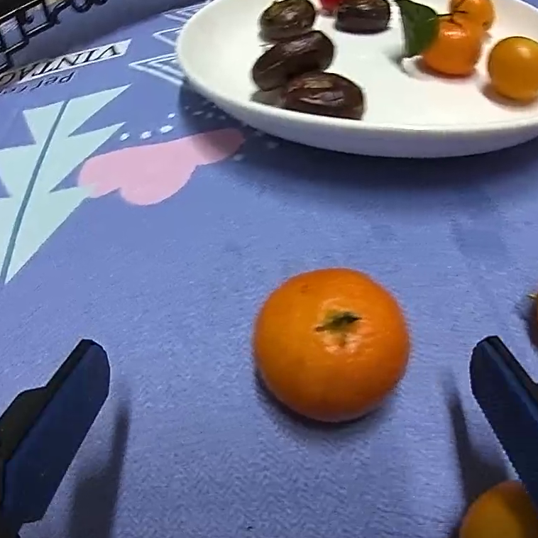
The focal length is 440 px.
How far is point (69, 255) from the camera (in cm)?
17.7
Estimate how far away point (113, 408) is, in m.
0.128
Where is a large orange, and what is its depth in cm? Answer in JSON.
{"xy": [332, 336], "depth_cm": 10.5}
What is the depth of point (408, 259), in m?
0.162
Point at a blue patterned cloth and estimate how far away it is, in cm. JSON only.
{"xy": [210, 535], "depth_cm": 9.9}
